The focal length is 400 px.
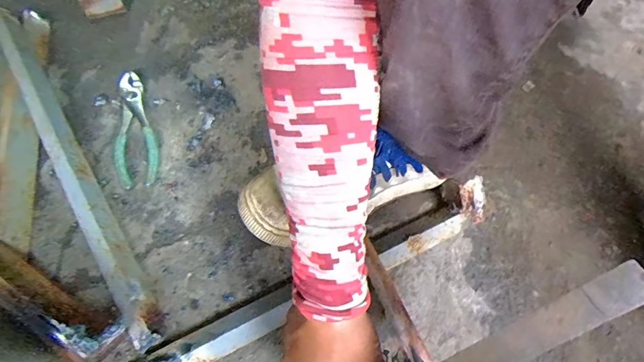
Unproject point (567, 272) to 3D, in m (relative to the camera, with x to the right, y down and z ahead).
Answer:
(0.277, 0.103, 0.450)

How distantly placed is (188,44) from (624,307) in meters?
0.637

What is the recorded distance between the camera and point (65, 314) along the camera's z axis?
1.329 feet

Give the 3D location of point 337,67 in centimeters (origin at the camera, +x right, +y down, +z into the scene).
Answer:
(0.9, -6.9, 24.1)

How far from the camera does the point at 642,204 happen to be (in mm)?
502

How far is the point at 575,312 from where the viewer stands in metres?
0.284

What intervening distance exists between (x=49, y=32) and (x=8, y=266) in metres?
0.435

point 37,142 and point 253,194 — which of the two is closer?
point 253,194

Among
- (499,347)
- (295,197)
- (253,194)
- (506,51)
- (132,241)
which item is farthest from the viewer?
(132,241)

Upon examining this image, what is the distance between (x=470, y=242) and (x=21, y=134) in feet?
1.979

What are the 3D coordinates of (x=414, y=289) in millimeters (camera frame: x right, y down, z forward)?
(103, 120, 441)

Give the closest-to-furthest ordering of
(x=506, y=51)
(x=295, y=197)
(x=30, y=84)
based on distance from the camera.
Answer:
(x=506, y=51), (x=295, y=197), (x=30, y=84)

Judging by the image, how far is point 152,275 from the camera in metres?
0.450

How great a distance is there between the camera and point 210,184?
511 millimetres

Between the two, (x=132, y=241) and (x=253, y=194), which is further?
(x=132, y=241)

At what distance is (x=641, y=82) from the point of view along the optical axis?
60.5 centimetres

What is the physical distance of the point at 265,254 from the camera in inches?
18.13

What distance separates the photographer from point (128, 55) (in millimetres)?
635

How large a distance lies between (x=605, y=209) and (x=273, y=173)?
0.421m

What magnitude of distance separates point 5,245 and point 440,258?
0.498 metres

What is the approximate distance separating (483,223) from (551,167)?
5.19 inches

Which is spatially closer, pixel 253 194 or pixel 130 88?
pixel 253 194

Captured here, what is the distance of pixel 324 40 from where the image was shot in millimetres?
235
